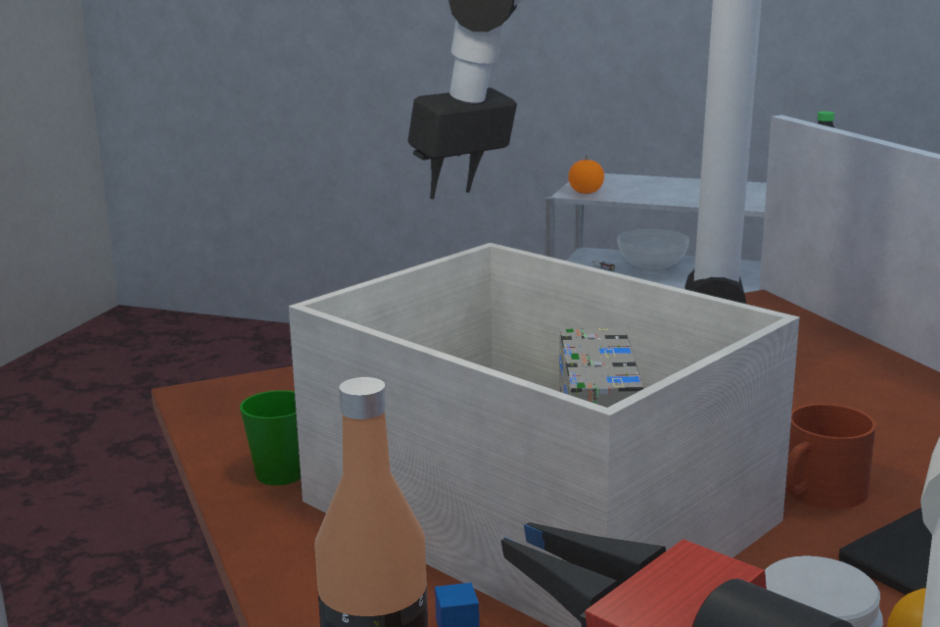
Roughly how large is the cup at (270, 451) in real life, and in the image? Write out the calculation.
Physical size ≈ 10.5 cm
Endpoints: (266, 392), (273, 484)
Size in pixels = √((273 - 266)² + (484 - 392)²) = 92 px
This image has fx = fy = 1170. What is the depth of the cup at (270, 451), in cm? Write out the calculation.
Depth = focal length × physical size / size in pixels = 1170 × 10.5 / 92 = 133.5 cm
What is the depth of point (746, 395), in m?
1.073
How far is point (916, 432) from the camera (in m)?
1.380
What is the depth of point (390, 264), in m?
3.919
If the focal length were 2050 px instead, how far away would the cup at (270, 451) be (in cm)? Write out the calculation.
Depth = focal length × physical size / size in pixels = 2050 × 10.5 / 92 = 234.0 cm
